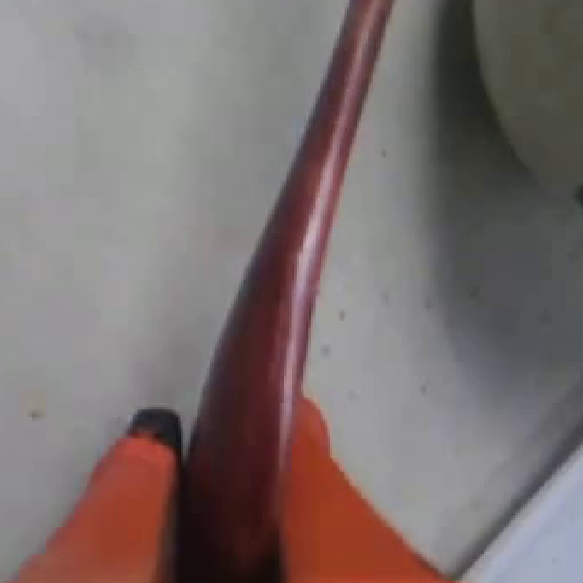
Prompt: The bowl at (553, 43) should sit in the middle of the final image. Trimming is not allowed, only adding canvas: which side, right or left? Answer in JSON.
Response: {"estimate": "right"}

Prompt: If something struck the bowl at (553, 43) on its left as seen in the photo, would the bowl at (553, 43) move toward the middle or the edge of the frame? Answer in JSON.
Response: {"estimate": "the edge"}

